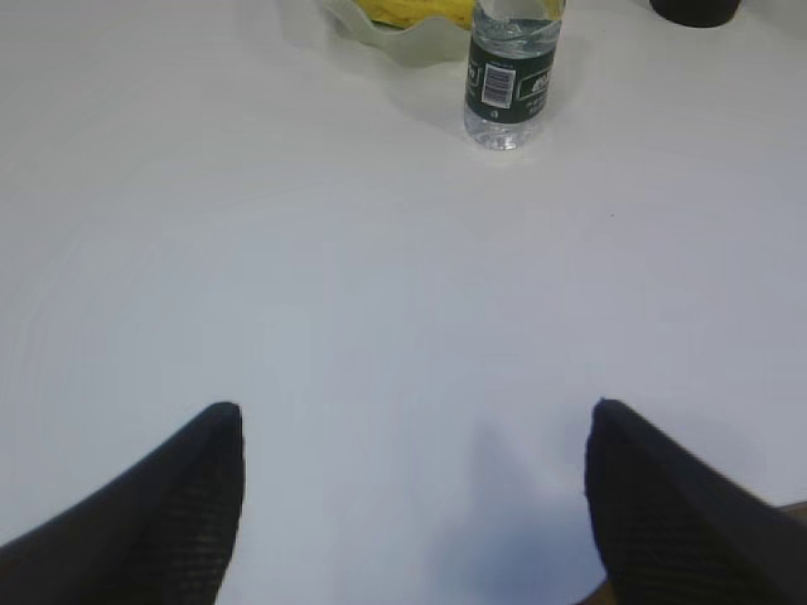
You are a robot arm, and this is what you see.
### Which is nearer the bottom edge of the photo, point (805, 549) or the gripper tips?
Point (805, 549).

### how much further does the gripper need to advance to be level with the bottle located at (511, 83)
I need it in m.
0.348 m.

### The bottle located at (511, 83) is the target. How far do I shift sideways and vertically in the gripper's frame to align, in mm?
68 mm right, then 47 mm up.

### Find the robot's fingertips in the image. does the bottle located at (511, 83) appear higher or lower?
Higher.

